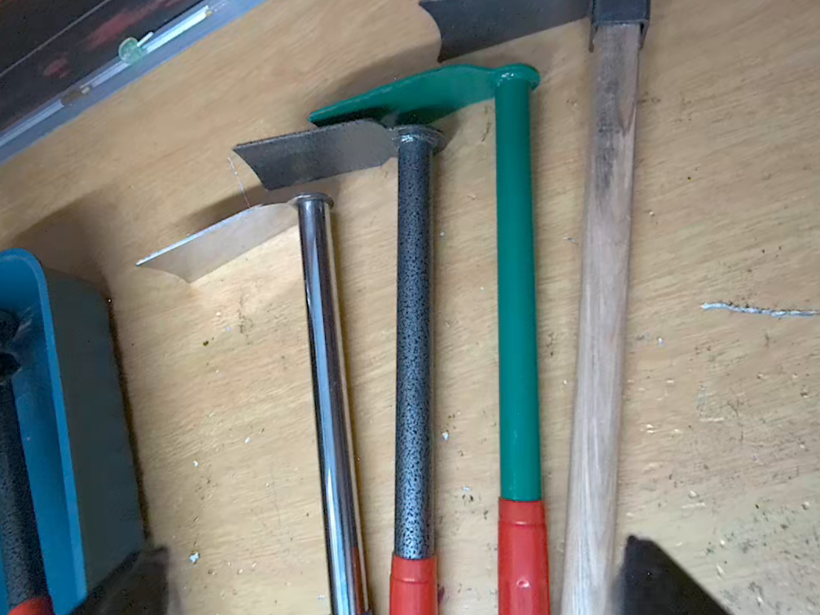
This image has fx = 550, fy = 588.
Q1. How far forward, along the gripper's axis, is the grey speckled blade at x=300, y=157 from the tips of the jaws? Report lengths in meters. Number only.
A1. 0.282

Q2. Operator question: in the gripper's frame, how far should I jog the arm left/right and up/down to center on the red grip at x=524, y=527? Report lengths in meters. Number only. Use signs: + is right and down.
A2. [0.072, 0.148]

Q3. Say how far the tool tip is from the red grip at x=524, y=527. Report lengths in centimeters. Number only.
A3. 21.0

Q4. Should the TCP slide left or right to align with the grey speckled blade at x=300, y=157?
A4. left

